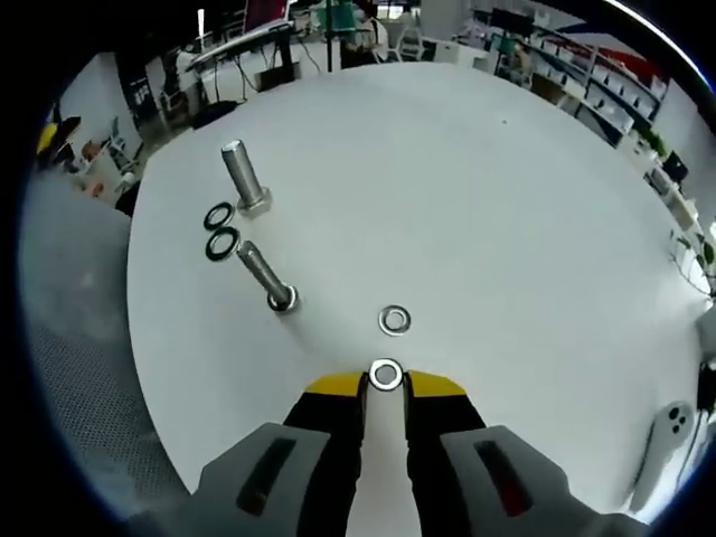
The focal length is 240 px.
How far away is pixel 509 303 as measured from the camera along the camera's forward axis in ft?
0.47

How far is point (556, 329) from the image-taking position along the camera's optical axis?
0.13m

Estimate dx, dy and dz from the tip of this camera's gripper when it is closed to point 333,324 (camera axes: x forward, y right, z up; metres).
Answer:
(0.010, -0.035, 0.022)

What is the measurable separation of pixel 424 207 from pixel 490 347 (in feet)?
0.39

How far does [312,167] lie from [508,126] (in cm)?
33.3

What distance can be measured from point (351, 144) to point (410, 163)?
2.86 inches

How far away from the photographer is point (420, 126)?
0.27 m

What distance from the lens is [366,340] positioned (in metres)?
0.13

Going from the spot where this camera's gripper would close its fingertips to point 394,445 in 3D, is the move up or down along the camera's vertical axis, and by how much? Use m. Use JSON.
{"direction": "down", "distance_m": 0.040}

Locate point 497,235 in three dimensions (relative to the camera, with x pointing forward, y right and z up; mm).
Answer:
(175, 100, 28)

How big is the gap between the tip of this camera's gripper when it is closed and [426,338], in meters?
0.03

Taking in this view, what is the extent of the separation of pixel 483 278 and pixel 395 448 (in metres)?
0.12

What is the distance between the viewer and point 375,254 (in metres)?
0.16

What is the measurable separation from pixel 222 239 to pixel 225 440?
0.509 feet

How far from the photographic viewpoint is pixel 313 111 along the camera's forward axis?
30.4 cm

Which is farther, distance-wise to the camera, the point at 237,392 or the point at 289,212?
the point at 289,212

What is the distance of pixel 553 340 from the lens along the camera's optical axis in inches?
5.06

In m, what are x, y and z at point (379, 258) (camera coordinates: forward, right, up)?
(0.161, 0.004, 0.007)

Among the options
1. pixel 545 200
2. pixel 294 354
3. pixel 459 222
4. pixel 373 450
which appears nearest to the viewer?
pixel 373 450

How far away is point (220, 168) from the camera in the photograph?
9.07 inches

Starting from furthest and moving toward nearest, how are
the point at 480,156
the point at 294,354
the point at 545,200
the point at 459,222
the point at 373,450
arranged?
the point at 480,156, the point at 545,200, the point at 459,222, the point at 294,354, the point at 373,450

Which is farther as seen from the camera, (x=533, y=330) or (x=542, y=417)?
(x=533, y=330)

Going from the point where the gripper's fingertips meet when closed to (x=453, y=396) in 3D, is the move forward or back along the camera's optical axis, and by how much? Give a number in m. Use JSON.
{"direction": "back", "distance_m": 0.049}

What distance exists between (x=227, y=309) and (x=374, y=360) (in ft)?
0.34

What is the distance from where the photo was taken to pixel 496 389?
0.378ft

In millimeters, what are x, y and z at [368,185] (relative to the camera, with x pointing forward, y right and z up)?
(201, -5, 75)

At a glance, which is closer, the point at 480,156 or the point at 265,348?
the point at 265,348
